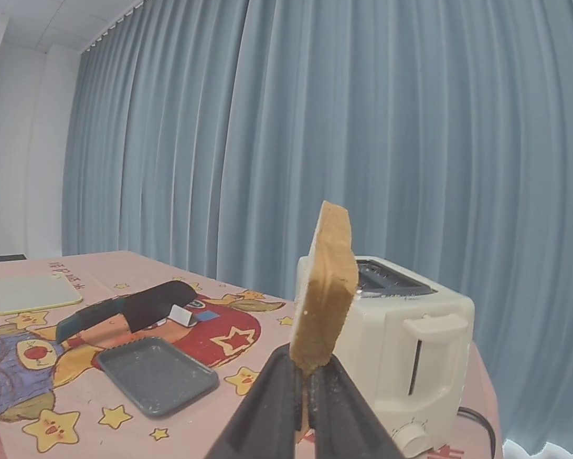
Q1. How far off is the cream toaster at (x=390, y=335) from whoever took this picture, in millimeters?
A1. Depth: 185 millimeters.

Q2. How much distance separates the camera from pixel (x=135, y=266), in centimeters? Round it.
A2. I'd say 82 centimeters.

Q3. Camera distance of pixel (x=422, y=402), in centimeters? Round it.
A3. Roughly 19 centimeters.

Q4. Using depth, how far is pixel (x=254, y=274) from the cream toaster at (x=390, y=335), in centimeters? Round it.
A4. They're about 116 centimeters apart.

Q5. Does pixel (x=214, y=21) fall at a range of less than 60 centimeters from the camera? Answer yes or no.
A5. no

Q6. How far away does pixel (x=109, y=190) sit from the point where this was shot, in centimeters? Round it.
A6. The camera is 216 centimeters from pixel (x=109, y=190).

